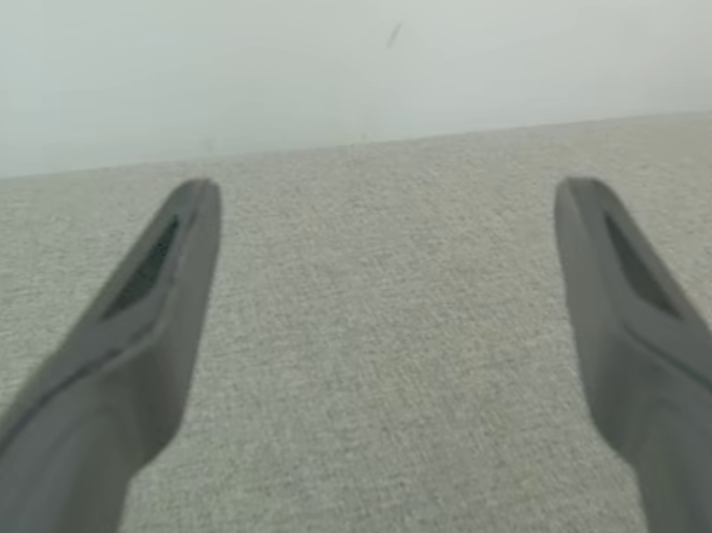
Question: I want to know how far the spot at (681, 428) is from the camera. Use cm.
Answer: Roughly 7.5cm.

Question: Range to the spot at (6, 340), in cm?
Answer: Its depth is about 24.2cm.

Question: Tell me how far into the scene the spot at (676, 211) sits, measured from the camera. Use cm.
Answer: About 33.5cm.

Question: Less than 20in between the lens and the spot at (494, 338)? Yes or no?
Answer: yes

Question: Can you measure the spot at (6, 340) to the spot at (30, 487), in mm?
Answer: Straight line: 187mm.

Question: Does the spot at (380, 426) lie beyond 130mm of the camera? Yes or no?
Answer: yes

